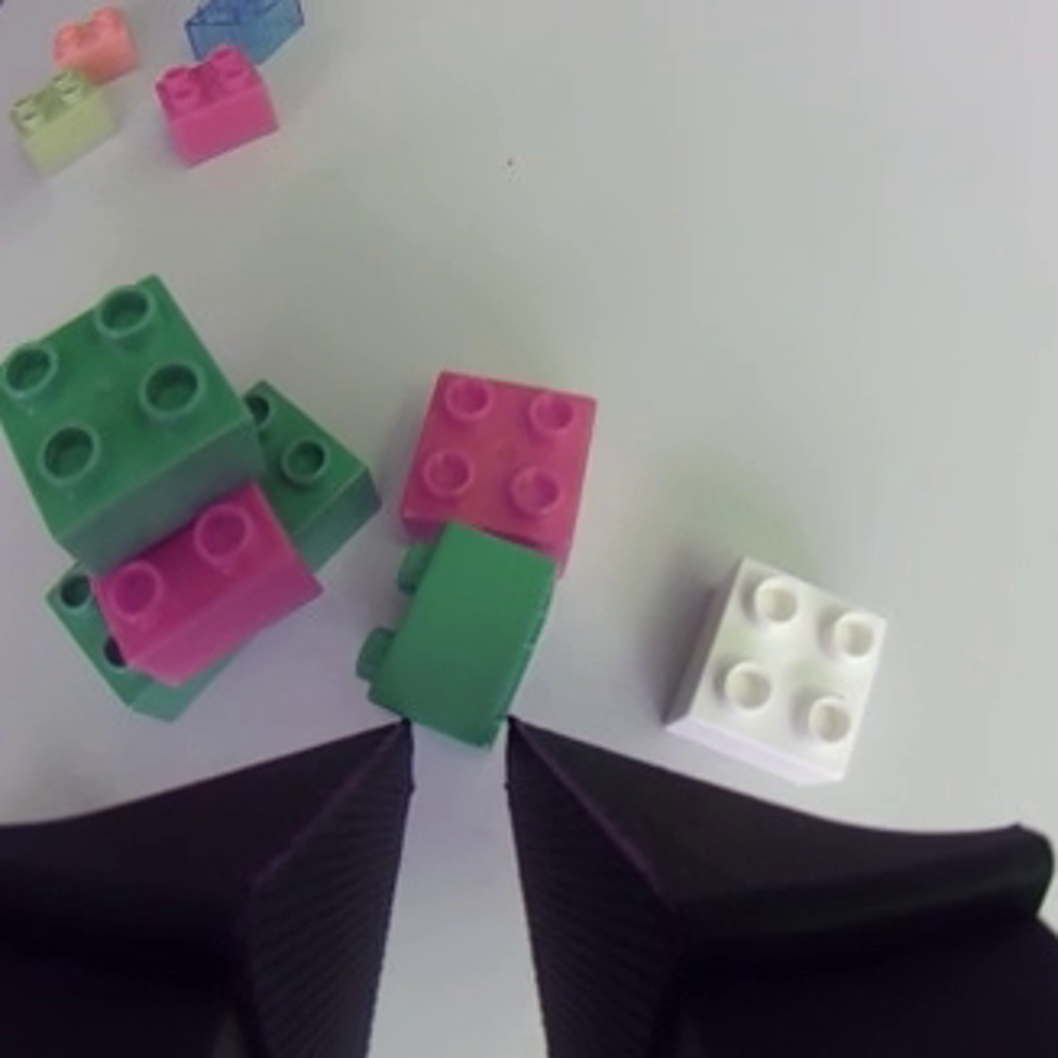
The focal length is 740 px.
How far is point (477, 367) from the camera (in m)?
0.163
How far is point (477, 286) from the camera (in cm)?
17.2
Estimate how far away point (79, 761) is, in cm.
13.4
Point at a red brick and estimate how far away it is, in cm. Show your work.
Location: (499, 464)
Endpoints: (416, 448), (581, 481)
Size in the image = sqrt((581 - 416)**2 + (481 - 448)**2) = 168 px
Real size ~ 3.1 cm
Depth = focal length * real size / size in the image = 740 * 3.1 / 168 = 13.7 cm
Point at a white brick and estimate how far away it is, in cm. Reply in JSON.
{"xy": [781, 674], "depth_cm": 11.7}
